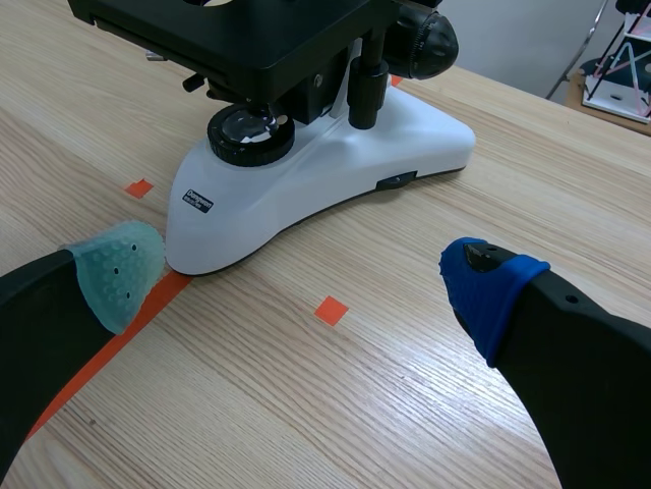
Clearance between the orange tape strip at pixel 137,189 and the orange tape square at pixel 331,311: 197 mm
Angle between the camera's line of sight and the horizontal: 55°
